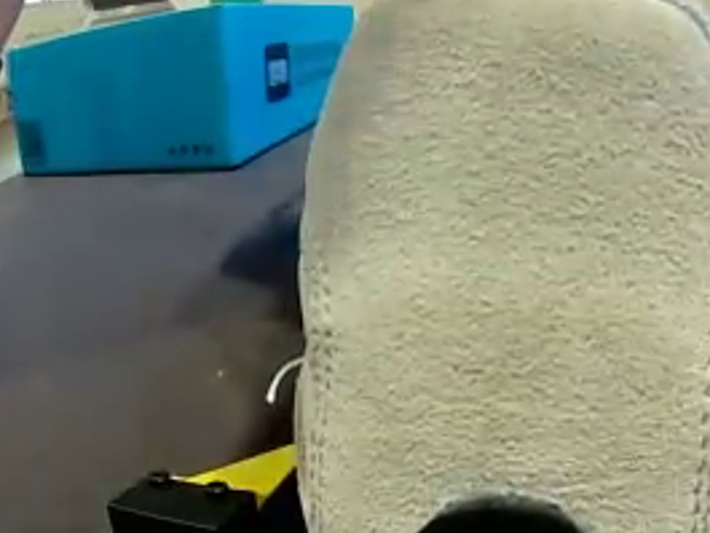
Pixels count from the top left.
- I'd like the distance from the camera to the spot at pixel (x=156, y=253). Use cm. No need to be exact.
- 33cm
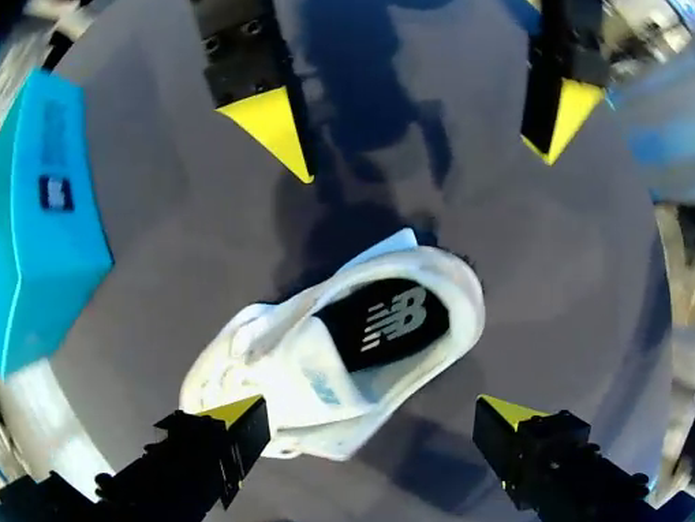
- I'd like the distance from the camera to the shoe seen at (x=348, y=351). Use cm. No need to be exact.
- 21cm
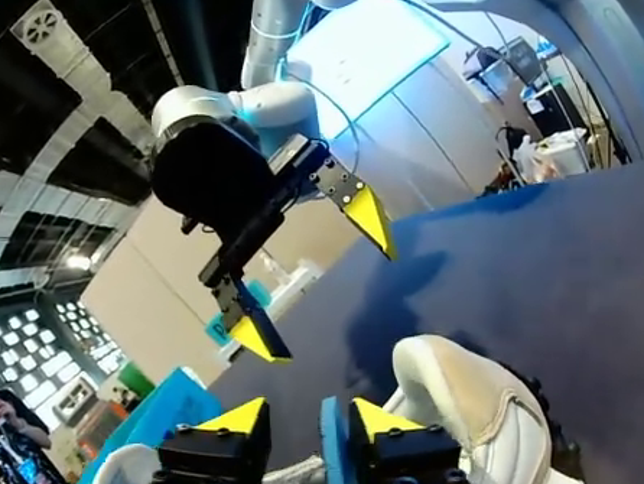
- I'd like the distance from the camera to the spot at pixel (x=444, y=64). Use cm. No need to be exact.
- 241cm
